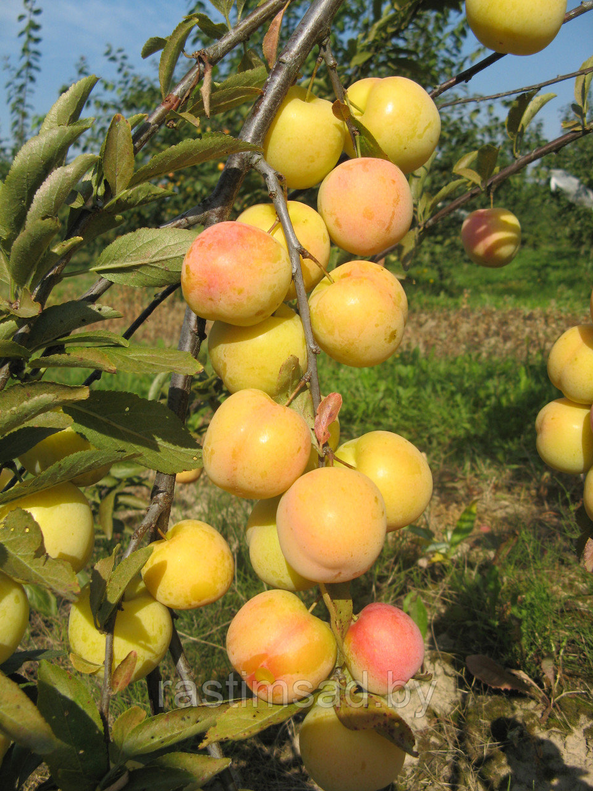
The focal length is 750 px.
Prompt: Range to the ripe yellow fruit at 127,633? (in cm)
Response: 27.4

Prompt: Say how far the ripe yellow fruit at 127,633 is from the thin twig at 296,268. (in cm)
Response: 14.7

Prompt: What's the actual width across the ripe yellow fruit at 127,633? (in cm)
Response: 3.9

